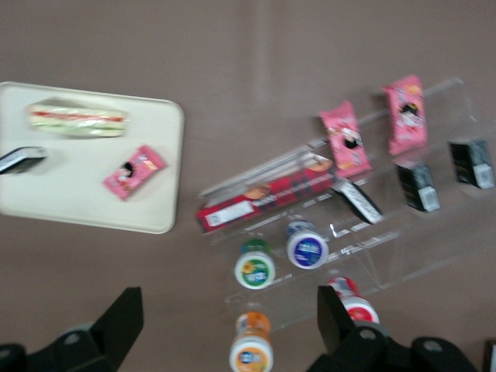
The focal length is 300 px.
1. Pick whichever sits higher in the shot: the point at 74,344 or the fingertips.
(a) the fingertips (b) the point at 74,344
a
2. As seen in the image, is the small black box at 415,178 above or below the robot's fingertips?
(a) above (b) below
a
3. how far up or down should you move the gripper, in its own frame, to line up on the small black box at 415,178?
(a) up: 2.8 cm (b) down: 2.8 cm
a
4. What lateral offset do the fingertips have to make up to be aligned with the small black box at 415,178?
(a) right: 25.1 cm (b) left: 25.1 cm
a
